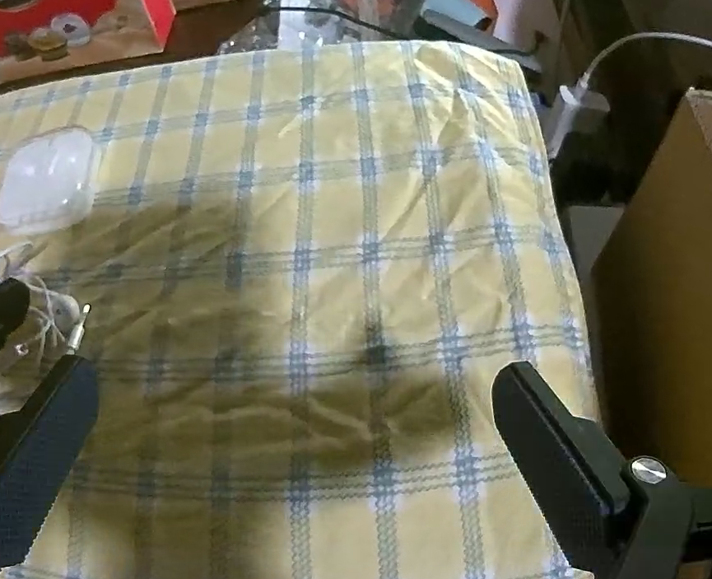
How far does the checked cloth seen at column 309, row 207 sit from the point at column 290, row 242 (centimetres)? Roughly is fine. 2 cm
I want to know how far the checked cloth seen at column 309, row 207 is from the camera. Use centimetres. Roughly is fine. 22 cm
please estimate depth for the point at column 290, row 242
Use centimetres. Roughly is fine. 22 cm
For the point at column 710, row 236 and the point at column 98, row 307, whose distance to the camera is larger? the point at column 98, row 307
Which one is closer up, the point at column 530, row 219 or the point at column 95, row 37? the point at column 530, row 219
the point at column 580, row 506 vs the point at column 690, row 203, which is further away the point at column 690, row 203
Distance, the point at column 710, row 236 to the point at column 530, row 219 (centimetres)? Roughly is fine. 8 cm
